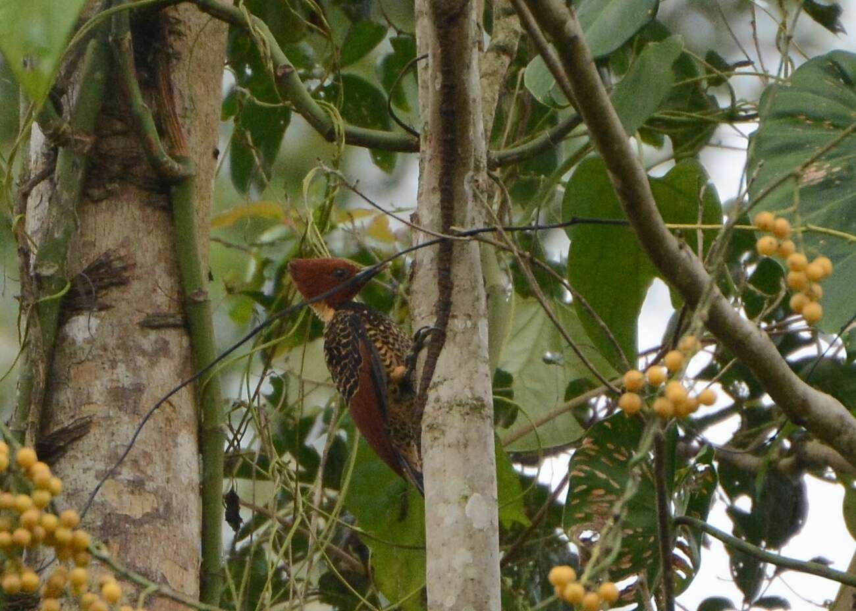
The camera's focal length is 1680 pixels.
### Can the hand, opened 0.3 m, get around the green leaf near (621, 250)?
yes

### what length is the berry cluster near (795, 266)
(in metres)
around 0.08 m

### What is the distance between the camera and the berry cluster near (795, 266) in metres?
around 1.20 m

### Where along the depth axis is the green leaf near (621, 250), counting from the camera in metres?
around 1.82 m

